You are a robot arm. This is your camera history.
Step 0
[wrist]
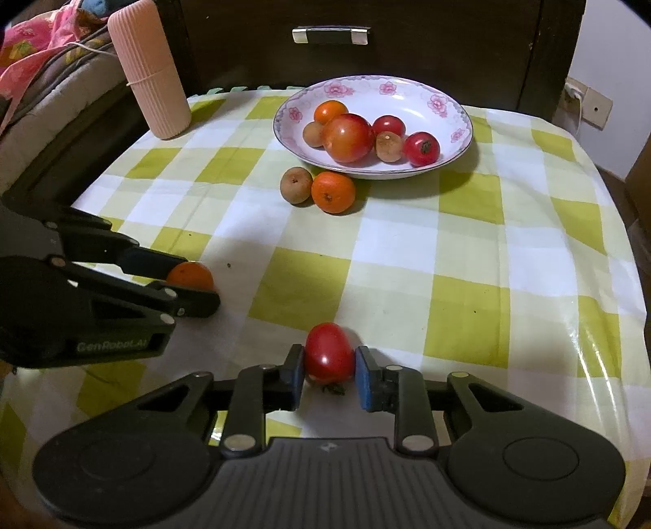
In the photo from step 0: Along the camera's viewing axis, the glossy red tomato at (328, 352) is 13.8cm out.
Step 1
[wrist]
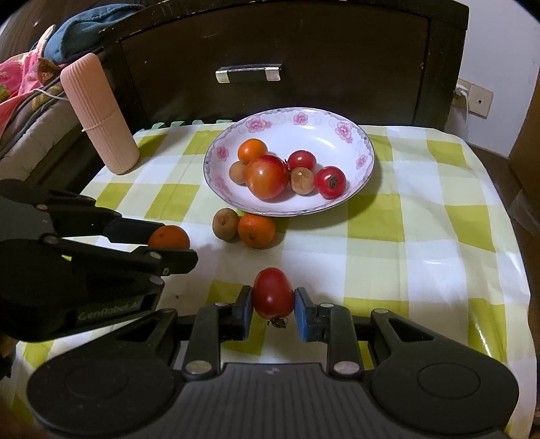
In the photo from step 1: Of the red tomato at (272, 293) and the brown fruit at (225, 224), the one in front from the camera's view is the red tomato.
